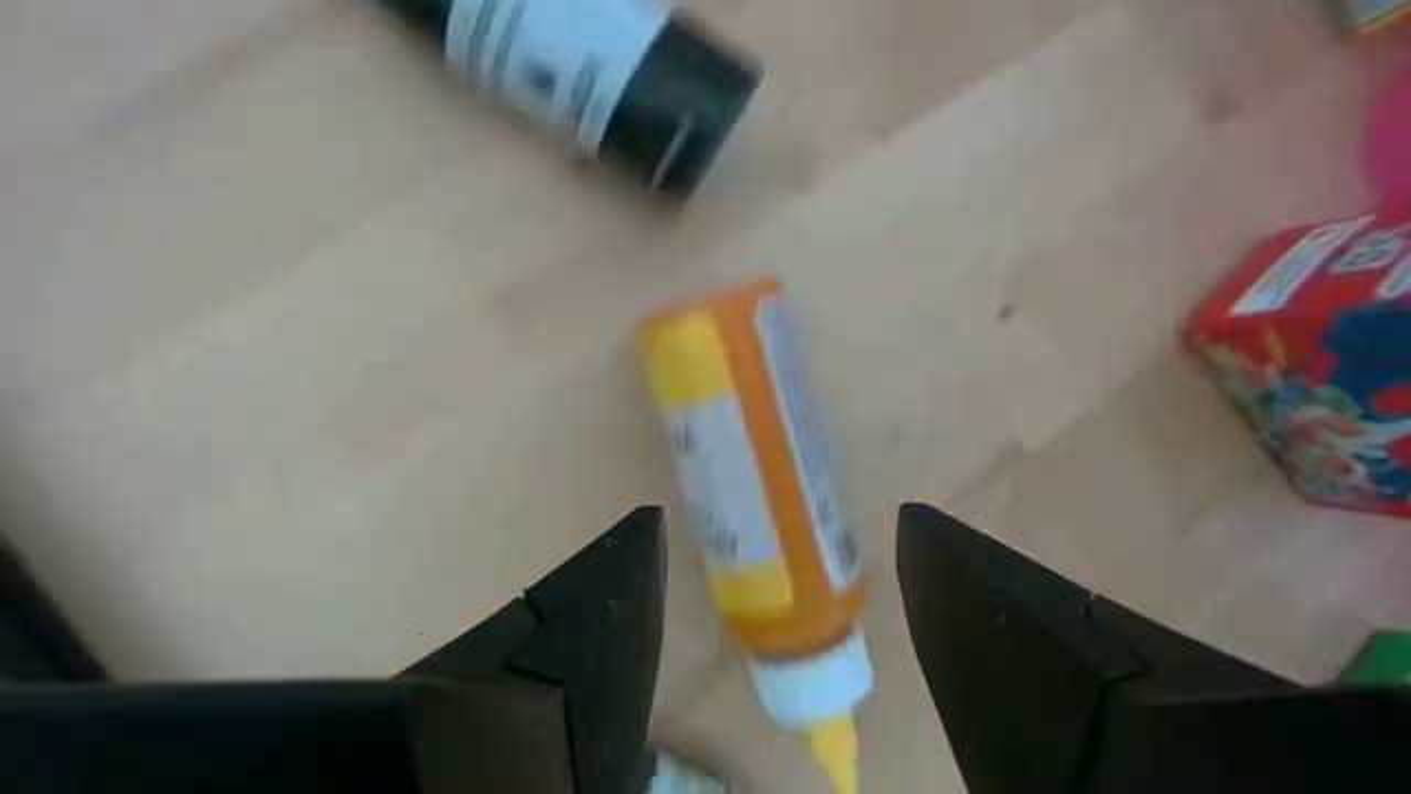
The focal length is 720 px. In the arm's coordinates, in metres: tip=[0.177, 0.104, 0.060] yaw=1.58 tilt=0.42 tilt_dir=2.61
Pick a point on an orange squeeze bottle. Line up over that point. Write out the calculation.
Orange squeeze bottle: at (757, 497)
Going straight down, the gripper lands at: (727, 503)
Offset right in the image ≈ 0.006 m
Offset up in the image ≈ 0.001 m
Image right, in the arm's axes = (cos(yaw), sin(yaw)) = (cos(1.58), sin(1.58)) = (-0.009, 1.000)
Image up, in the arm's axes = (-sin(yaw), cos(yaw)) = (-1.000, -0.009)
Move = offset right * image right + offset up * image up = 0.006 * (-0.009, 1.000) + 0.001 * (-1.000, -0.009) = (-0.001, 0.006) m
New position = tip + move = (0.177, 0.104) + (-0.001, 0.006) = (0.176, 0.110) m
Length of the move = sqrt((-0.001)^2 + 0.006^2) = 0.006 m
Already lined up (within 0.02 m)? 0.006 < 0.02, so yes
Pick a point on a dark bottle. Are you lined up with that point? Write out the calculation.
Dark bottle: at (578, 62)
Going straight down, the gripper lands at: (727, 503)
Offset right in the image ≈ -0.029 m
Offset up in the image ≈ 0.083 m
Image right, in the arm's axes = (cos(yaw), sin(yaw)) = (cos(1.58), sin(1.58)) = (-0.009, 1.000)
Image up, in the arm's axes = (-sin(yaw), cos(yaw)) = (-1.000, -0.009)
Move = offset right * image right + offset up * image up = -0.029 * (-0.009, 1.000) + 0.083 * (-1.000, -0.009) = (-0.083, -0.030) m
New position = tip + move = (0.177, 0.104) + (-0.083, -0.030) = (0.094, 0.074) m
Length of the move = sqrt((-0.083)^2 + (-0.030)^2) = 0.088 m
Lined up (within 0.02 m)? 0.088 >= 0.02, so no
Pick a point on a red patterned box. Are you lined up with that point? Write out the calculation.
Red patterned box: at (1319, 360)
Going straight down, the gripper lands at: (727, 503)
Offset right in the image ≈ 0.141 m
Offset up in the image ≈ 0.030 m
Image right, in the arm's axes = (cos(yaw), sin(yaw)) = (cos(1.58), sin(1.58)) = (-0.009, 1.000)
Image up, in the arm's axes = (-sin(yaw), cos(yaw)) = (-1.000, -0.009)
Move = offset right * image right + offset up * image up = 0.141 * (-0.009, 1.000) + 0.030 * (-1.000, -0.009) = (-0.031, 0.141) m
New position = tip + move = (0.177, 0.104) + (-0.031, 0.141) = (0.146, 0.245) m
Length of the move = sqrt((-0.031)^2 + 0.141^2) = 0.144 m
Lined up (within 0.02 m)? 0.144 >= 0.02, so no
